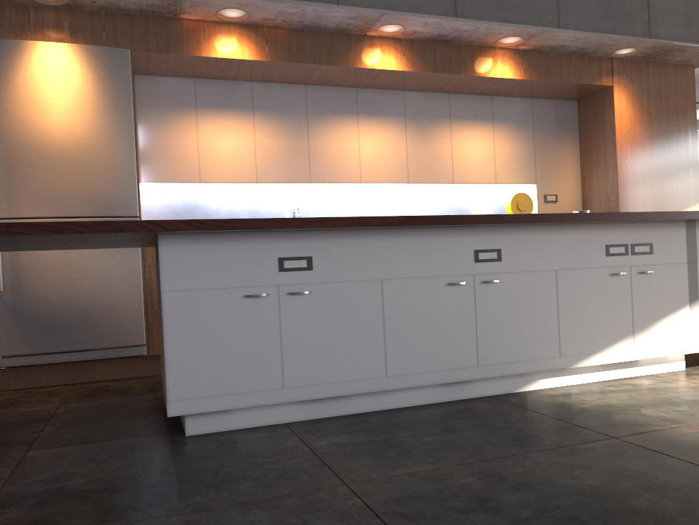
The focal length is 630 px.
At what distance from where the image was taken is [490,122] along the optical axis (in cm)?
635

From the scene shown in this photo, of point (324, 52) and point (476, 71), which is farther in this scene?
point (476, 71)

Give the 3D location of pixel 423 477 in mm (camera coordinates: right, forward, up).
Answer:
(249, 2065, -720)

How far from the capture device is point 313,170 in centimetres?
576

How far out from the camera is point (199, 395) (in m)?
2.81

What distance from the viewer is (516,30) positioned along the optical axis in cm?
536

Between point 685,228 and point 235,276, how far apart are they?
270 cm

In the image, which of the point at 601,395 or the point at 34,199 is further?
the point at 34,199

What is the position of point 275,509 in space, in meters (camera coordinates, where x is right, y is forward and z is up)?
(-0.22, 1.87, -0.74)

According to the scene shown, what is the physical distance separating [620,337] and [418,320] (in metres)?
1.28

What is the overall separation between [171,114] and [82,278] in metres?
1.64

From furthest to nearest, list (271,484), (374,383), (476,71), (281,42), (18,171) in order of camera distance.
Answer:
(476,71) → (281,42) → (18,171) → (374,383) → (271,484)

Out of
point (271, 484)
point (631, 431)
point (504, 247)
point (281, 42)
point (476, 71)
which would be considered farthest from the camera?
point (476, 71)

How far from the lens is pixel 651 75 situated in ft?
20.7

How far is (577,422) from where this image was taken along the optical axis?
266cm

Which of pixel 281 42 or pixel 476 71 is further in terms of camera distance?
pixel 476 71

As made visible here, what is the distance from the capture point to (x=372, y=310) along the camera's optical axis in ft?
10.1

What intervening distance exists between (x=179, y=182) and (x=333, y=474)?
379cm

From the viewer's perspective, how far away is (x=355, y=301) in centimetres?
305

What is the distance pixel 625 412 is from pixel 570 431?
424mm

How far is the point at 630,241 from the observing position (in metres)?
3.57

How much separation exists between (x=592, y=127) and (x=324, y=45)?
3026mm

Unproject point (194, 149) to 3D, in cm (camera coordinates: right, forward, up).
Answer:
(-133, 545, 96)
